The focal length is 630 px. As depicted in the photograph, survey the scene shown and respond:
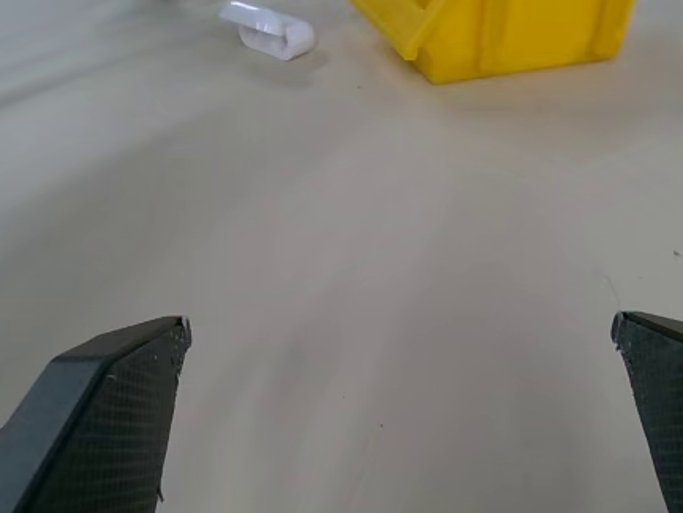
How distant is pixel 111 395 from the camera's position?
0.240 feet

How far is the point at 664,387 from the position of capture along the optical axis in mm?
85

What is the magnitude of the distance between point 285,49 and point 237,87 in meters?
0.047

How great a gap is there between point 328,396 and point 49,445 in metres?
0.160

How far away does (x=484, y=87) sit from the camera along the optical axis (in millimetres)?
405

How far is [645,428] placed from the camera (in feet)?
0.300

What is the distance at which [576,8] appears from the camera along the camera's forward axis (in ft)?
1.316

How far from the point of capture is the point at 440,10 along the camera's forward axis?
0.368 m

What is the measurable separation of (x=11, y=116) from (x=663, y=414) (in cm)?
39.9

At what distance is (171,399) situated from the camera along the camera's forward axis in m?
0.096

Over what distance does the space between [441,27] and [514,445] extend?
0.880ft

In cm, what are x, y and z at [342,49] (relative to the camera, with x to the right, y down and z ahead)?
(0.1, -14.5, 45.3)

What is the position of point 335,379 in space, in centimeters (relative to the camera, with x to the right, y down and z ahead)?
(-0.2, 4.4, 22.3)

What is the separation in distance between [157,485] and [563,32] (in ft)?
1.329

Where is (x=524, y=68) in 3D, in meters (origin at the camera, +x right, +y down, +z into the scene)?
(0.121, -0.124, 0.418)

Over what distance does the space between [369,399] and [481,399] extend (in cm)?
3.9

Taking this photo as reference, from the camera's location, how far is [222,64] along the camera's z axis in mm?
437

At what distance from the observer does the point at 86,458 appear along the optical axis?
66 mm
